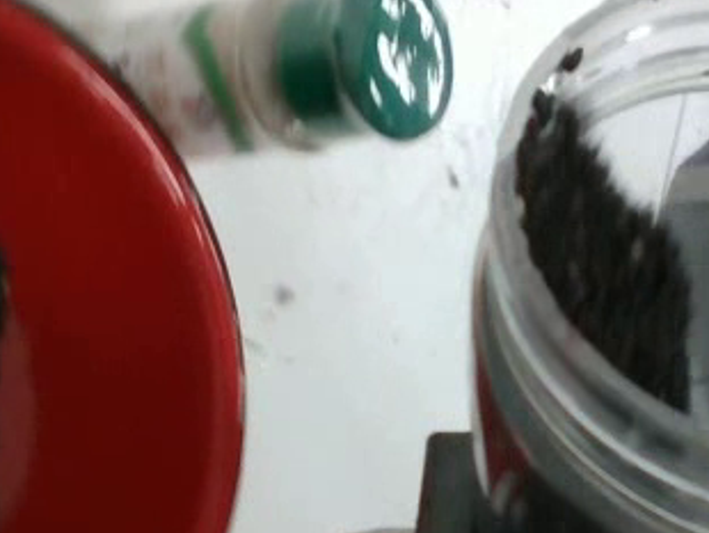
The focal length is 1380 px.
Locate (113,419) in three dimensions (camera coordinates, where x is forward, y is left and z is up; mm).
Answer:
(319, 55, -35)

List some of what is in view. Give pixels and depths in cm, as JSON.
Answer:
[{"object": "bowl", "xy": [170, 479], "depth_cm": 31.0}]

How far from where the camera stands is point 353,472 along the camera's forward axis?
0.433 metres

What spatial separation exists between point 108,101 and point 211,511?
90 millimetres

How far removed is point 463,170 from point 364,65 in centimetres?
21.0

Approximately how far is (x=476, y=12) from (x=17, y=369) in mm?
252

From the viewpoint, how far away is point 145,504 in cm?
30.9

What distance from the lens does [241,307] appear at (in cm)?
40.4

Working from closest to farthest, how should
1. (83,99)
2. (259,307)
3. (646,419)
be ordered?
(646,419), (83,99), (259,307)

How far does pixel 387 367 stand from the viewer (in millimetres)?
453

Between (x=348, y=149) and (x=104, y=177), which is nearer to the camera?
(x=104, y=177)

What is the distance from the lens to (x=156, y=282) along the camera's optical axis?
0.313 meters

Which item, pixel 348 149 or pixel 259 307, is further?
pixel 348 149

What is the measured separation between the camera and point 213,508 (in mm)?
305

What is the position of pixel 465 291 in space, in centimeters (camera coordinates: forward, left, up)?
(49.0, -3.9, -0.9)

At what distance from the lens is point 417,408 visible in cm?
46.2

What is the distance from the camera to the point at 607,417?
13.3cm

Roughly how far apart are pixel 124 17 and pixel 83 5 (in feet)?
0.045
